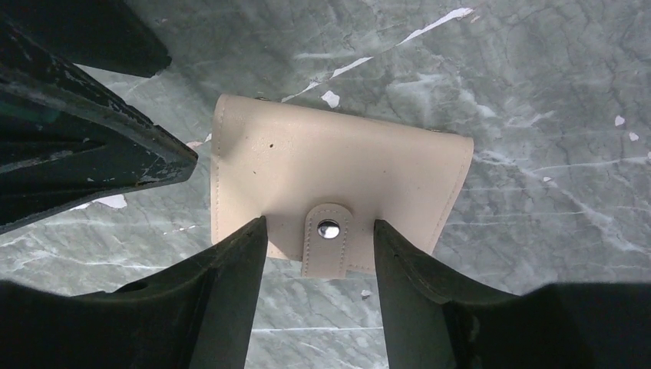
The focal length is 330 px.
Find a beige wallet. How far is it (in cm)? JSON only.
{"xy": [326, 171], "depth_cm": 14.1}
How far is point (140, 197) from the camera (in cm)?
17.1
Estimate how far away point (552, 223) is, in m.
0.163
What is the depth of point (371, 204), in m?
0.147
